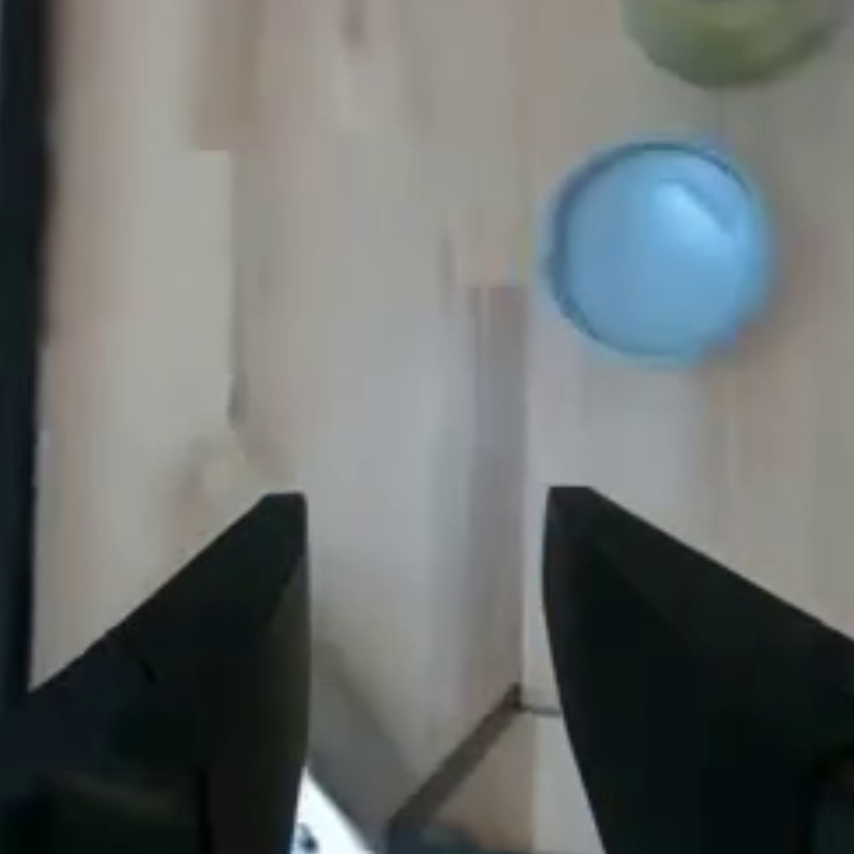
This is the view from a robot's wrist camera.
I'm about to grab the blue-lidded can at 663,232. How wide is it?
A) 0.031 meters B) 0.121 meters C) 0.061 meters D) 0.240 meters
C)
From the camera, how far is the blue-lidded can at 663,232?
A) 0.224 meters B) 0.319 meters
B)
